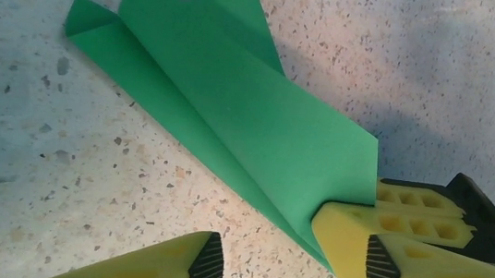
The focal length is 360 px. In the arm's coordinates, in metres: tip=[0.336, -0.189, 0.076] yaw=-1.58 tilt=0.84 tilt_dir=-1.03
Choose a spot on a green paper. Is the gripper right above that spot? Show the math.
Green paper: pixel (309, 157)
Spot straight below the gripper: (181, 196)
Offset right in the picture ≈ 0.038 m
Offset up in the picture ≈ 0.015 m
Picture right, in the arm's axes = (cos(yaw), sin(yaw)) = (cos(-1.58), sin(-1.58)) = (-0.009, -1.000)
Picture up, in the arm's axes = (-sin(yaw), cos(yaw)) = (1.000, -0.009)
Move = offset right * picture right + offset up * picture up = 0.038 * (-0.009, -1.000) + 0.015 * (1.000, -0.009) = (0.015, -0.038) m
Goal = tip + move = (0.336, -0.189) + (0.015, -0.038) = (0.351, -0.227) m
Distance to move = sqrt(0.015^2 + (-0.038)^2) = 0.041 m
Lined up (within 0.02 m)? 0.041 >= 0.02, so no
